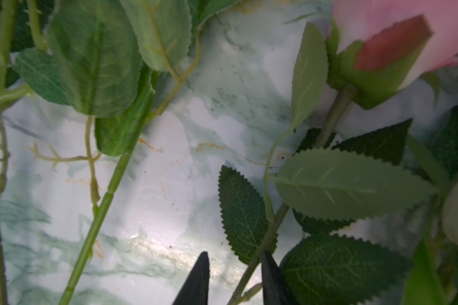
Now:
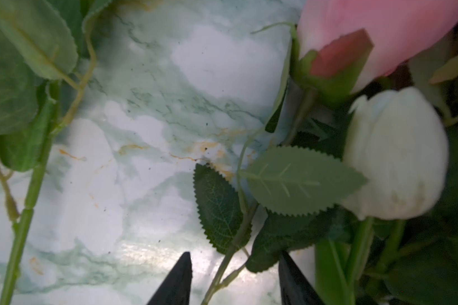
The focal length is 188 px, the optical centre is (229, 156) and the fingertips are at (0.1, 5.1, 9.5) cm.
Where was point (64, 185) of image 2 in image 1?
[138, 173]
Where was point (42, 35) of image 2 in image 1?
[169, 28]
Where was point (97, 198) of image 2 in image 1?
[167, 191]
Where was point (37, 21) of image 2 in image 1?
[171, 14]
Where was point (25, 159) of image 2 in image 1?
[116, 144]
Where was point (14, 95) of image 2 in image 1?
[116, 81]
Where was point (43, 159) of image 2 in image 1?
[132, 146]
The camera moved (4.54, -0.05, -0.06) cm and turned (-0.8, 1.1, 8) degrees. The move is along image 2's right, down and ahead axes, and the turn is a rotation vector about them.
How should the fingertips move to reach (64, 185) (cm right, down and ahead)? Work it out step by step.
In image 1: (138, 173)
Lens distortion: small
With the camera's turn undone = (138, 173) rotated by (0.8, -1.1, -8) degrees = (137, 183)
Shift in x = 137 − 64 = 73 px
Pixels from centre = 137 − 229 = -92 px
Depth = (focal length × move right − pixels from centre × move ahead) / shift = (188 × 4.54 − (-92) × (-0.06)) / 73 = (853.52 − 5.52) / 73 = 848 / 73 = 11.6 cm
Right of the camera = (x − centre x) × depth / focal length = (64 − 229) × 11.6 / 188 = -10.2 cm
Down from the camera = (y − centre y) × depth / focal length = (185 − 156) × 11.6 / 188 = 1.8 cm
From the fingertips = (right, down, depth) − fingertips = (-10.2, 1.8, 11.6) − (0.1, 5.1, 9.5) = (-10.3, -3.3, 2.1) cm
Would the fingertips close on that exact spot? no
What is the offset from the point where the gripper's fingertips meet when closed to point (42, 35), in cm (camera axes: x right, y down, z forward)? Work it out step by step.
In image 1: (169, 28)
Lens distortion: small
With the camera's turn undone = (169, 28) rotated by (0.8, -1.1, -8) degrees = (147, 33)
Shift in x = 147 − 42 = 105 px
Pixels from centre = 147 − 229 = -82 px
Depth = (focal length × move right − pixels from centre × move ahead) / shift = (188 × 4.54 − (-82) × (-0.06)) / 105 = (853.52 − 4.92) / 105 = 848.6 / 105 = 8.1 cm
Right of the camera ≈ -8.1 cm
Down from the camera ≈ -4.9 cm
From the fingertips = (right, down, depth) − fingertips = (-8.1, -4.9, 8.1) − (0.1, 5.1, 9.5) = (-8.2, -10.0, -1.4) cm
Would the fingertips close on that exact spot? no
